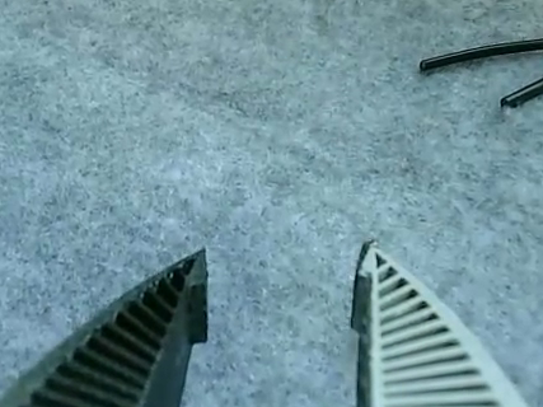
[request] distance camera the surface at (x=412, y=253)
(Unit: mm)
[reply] approximately 187 mm
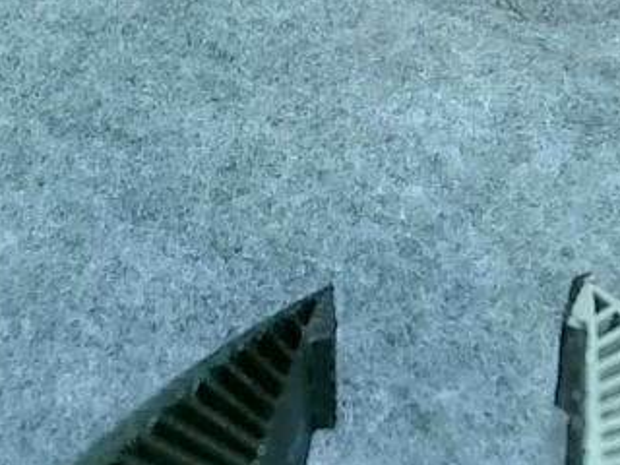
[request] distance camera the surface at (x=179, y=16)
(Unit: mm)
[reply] approximately 214 mm
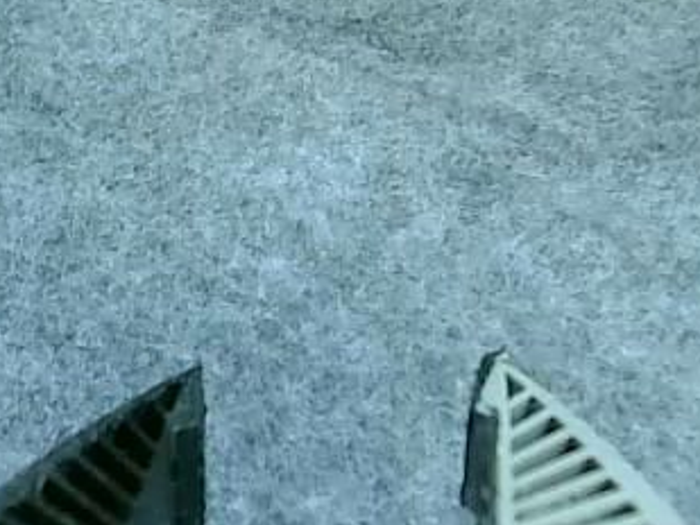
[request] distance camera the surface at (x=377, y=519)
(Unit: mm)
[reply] approximately 160 mm
